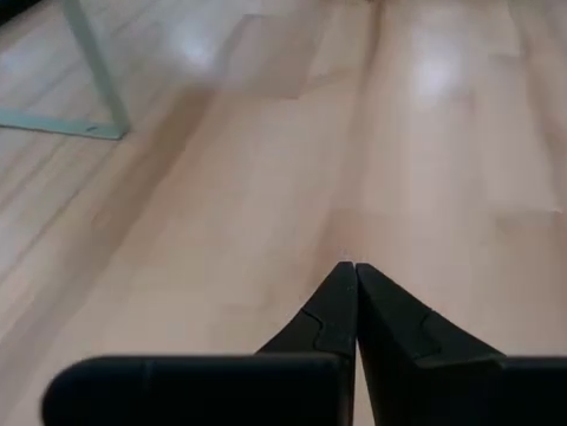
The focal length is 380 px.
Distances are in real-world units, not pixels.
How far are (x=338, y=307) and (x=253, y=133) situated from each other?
8.66 inches

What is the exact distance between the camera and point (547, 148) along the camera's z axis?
9.61 inches

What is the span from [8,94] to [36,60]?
5.7 cm

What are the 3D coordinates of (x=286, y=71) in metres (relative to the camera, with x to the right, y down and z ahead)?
(0.003, -0.122, 0.333)

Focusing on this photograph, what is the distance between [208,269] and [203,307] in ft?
0.072

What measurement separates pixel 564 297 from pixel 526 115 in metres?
0.156

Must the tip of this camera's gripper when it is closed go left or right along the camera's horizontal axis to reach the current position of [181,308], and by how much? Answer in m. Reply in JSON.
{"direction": "left", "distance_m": 0.071}

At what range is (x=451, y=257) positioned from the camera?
0.644 feet

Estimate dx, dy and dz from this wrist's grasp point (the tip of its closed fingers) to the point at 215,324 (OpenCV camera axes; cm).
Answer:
(-5.3, 3.3, 7.7)

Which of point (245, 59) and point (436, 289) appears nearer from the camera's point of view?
point (436, 289)

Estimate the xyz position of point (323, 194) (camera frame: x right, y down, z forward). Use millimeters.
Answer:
(25, -11, 234)

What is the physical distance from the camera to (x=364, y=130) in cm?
27.2

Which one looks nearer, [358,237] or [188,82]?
[358,237]

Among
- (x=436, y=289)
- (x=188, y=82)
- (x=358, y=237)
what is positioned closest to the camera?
(x=436, y=289)

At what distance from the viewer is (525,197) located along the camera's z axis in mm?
219

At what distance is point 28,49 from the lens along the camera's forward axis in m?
0.396

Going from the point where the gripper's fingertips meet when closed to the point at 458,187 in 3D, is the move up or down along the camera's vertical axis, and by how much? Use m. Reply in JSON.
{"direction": "up", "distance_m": 0.036}

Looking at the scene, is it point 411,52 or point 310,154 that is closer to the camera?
point 310,154

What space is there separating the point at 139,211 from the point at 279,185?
0.085m

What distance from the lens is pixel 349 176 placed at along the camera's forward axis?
0.242 metres

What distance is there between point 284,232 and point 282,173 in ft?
0.160

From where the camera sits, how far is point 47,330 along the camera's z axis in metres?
0.192

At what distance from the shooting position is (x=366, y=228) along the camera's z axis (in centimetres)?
21.4

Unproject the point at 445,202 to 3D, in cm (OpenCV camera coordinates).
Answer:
(9.7, -0.6, 22.1)

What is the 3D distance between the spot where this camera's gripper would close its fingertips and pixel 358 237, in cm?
10.5

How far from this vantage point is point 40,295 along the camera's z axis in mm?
206

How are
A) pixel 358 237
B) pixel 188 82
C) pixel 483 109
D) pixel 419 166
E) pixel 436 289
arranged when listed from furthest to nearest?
pixel 188 82 > pixel 483 109 > pixel 419 166 > pixel 358 237 > pixel 436 289
